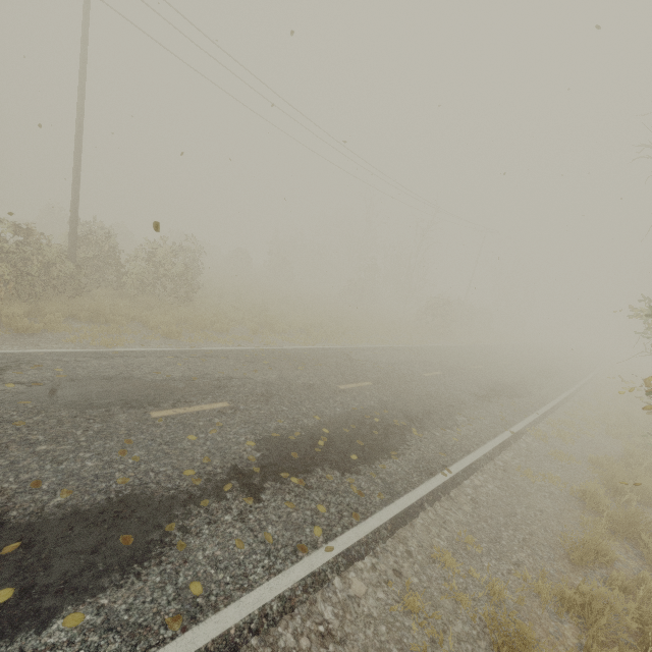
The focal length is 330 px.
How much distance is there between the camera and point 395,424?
8008 millimetres

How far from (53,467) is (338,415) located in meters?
5.16

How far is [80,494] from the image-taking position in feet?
12.9

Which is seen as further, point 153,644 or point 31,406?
point 31,406

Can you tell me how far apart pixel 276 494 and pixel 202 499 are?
40.8 inches

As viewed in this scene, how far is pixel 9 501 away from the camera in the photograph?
361 centimetres

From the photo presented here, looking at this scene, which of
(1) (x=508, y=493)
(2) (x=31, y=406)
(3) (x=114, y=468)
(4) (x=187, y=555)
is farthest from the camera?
(1) (x=508, y=493)

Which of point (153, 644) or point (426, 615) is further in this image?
point (426, 615)

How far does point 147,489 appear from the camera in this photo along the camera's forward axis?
4250 mm

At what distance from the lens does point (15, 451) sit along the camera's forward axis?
428 centimetres

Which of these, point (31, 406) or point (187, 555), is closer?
point (187, 555)

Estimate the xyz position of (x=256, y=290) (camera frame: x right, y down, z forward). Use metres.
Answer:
(-5.41, -2.72, 25.25)

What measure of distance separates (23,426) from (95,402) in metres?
1.06

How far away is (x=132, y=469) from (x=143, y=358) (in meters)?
4.36

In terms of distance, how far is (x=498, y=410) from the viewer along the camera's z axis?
11.2 m

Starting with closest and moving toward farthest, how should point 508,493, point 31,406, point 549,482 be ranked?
point 31,406 < point 508,493 < point 549,482

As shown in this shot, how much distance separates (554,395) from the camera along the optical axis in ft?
50.9

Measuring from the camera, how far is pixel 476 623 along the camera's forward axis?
3.86m

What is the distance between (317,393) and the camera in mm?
8531

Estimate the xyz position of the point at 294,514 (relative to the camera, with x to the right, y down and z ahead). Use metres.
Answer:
(-0.43, 2.62, 4.52)

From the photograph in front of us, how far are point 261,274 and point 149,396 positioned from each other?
31204mm

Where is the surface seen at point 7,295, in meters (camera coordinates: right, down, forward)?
(-9.69, -0.91, 9.92)
